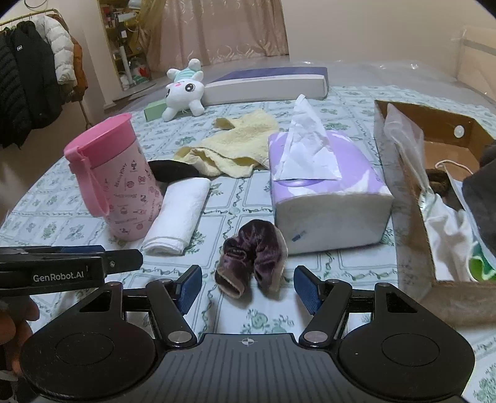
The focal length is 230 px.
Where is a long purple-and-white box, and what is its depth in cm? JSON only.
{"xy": [269, 84], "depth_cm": 53.6}
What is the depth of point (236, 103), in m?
0.596
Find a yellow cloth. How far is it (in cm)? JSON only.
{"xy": [235, 145], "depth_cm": 35.5}
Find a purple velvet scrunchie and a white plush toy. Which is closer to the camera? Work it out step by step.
Purple velvet scrunchie: pixel (253, 255), depth ≈ 17.6 cm
White plush toy: pixel (185, 91), depth ≈ 55.0 cm
Compare the depths: 17.6 < 55.0
Answer: purple velvet scrunchie
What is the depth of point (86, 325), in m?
0.052
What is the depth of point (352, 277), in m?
0.177
